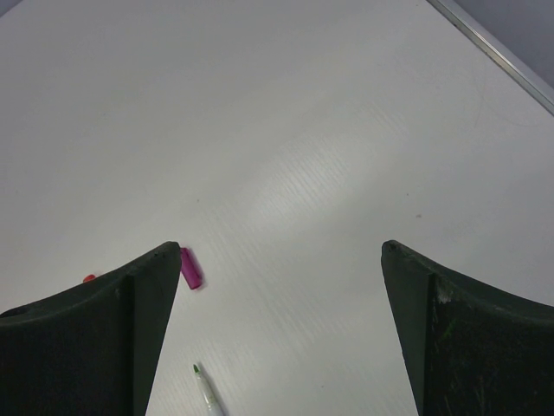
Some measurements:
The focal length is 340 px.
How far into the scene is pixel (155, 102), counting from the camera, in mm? 366
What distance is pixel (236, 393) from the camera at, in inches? 11.0
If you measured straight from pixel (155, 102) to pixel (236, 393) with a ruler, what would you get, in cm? 29.9
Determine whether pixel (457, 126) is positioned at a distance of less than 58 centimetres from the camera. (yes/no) yes
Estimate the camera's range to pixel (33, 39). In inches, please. 16.9
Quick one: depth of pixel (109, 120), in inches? 14.7
